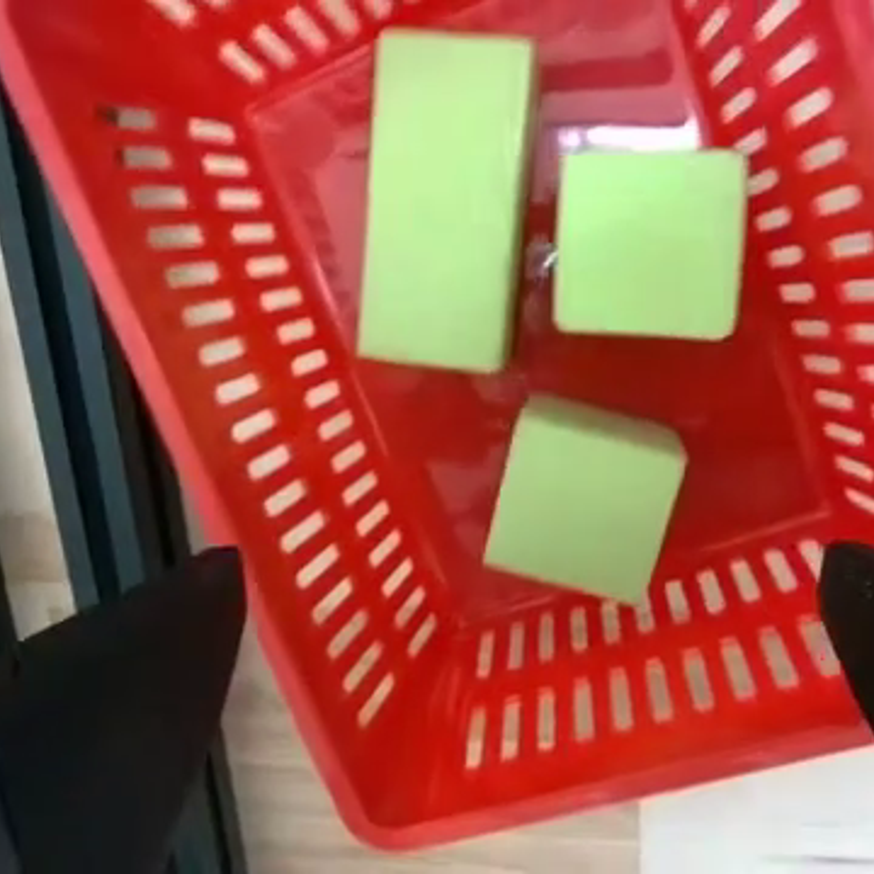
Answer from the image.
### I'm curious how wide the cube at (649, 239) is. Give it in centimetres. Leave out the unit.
2.9

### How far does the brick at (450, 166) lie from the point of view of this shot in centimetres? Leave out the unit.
13.7

